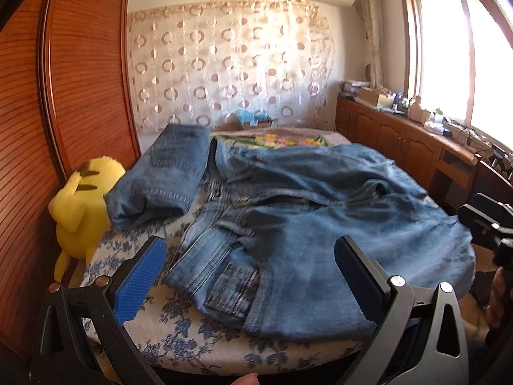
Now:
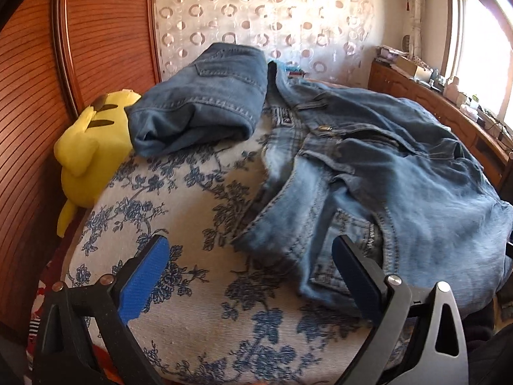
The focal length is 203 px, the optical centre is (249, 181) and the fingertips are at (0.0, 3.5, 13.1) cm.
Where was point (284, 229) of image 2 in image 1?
[188, 274]
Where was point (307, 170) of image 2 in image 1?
[215, 238]
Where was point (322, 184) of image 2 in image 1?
[226, 246]
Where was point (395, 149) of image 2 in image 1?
[305, 206]
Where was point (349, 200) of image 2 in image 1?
[244, 255]
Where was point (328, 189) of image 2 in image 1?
[229, 248]
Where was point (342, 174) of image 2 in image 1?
[242, 237]
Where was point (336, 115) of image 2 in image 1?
[258, 184]
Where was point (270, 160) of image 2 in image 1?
[189, 233]
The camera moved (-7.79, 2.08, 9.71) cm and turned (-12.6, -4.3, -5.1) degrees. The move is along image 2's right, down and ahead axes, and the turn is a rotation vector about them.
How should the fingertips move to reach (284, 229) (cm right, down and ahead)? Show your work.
In image 1: (188, 274)
Lens distortion: too large to triangulate
Depth ≈ 11.8 cm
Right of the camera = (x - centre x) * depth / focal length = (284 - 249) * 11.8 / 203 = 2.0 cm
Down from the camera = (y - centre y) * depth / focal length = (229 - 181) * 11.8 / 203 = 2.8 cm
From the fingertips = (right, down, depth) - fingertips = (2.0, 2.8, 11.8) - (0.0, 3.5, 13.1) = (2.0, -0.7, -1.3) cm
Would the fingertips close on that exact spot? maybe
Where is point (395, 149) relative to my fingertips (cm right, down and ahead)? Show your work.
In image 1: (305, 206)
Lens distortion: too large to triangulate
Depth ≈ 19.8 cm
Right of the camera ≈ 17.8 cm
Down from the camera ≈ -3.9 cm
From the fingertips = (right, down, depth) - fingertips = (17.8, -3.9, 19.8) - (0.0, 3.5, 13.1) = (17.8, -7.4, 6.7) cm
Would the fingertips close on that exact spot? no
